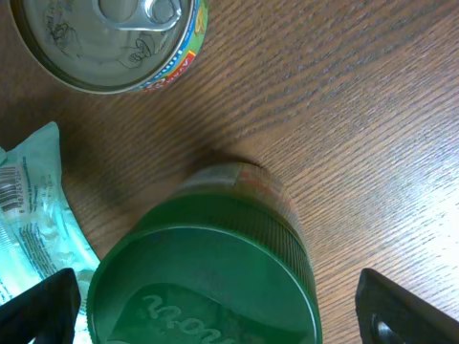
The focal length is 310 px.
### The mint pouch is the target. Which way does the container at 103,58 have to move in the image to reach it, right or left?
left

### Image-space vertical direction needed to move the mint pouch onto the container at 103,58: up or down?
up

